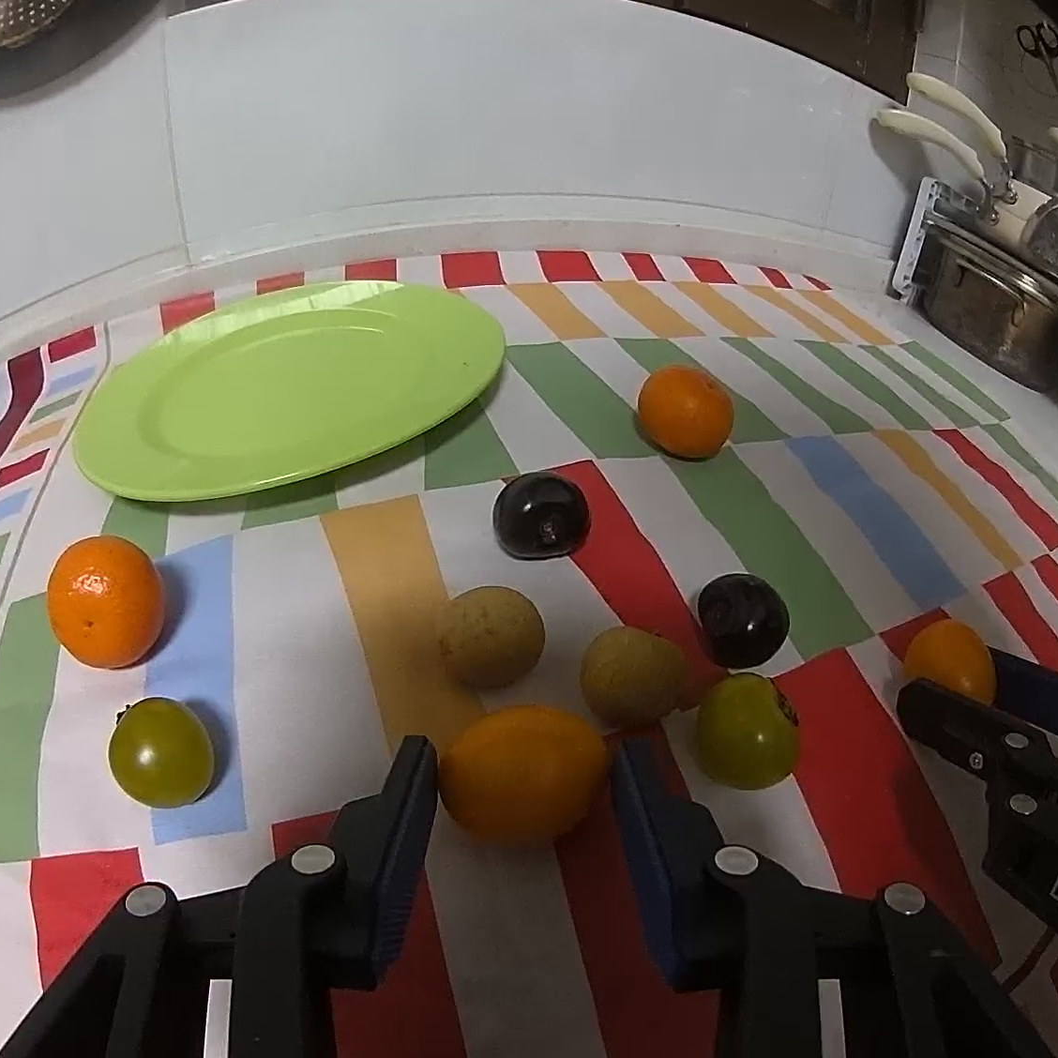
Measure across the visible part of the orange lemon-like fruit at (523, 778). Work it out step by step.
Real size ≈ 3.0 cm
Edge pixels: (523, 705), (523, 844)
Size in pixels = 844 - 705 = 139 px
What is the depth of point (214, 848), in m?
0.119
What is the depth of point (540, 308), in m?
0.333
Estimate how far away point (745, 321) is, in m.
0.353
